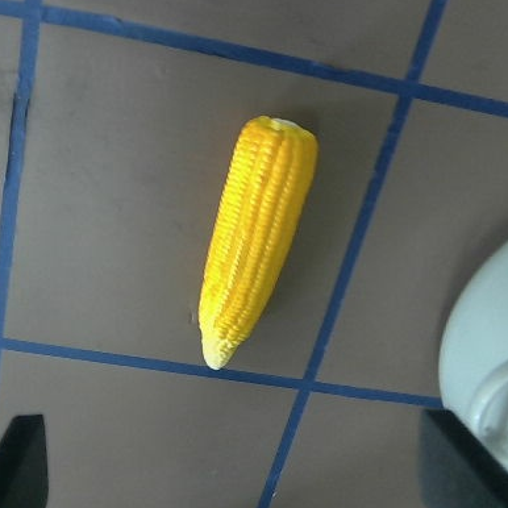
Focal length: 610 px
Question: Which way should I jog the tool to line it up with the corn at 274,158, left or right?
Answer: right

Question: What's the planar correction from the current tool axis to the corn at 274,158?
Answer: right: 0.044 m; up: 0.064 m

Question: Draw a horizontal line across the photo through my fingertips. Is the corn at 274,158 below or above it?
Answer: above

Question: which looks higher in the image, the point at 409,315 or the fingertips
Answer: the point at 409,315

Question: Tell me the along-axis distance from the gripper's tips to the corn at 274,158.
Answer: around 0.212 m

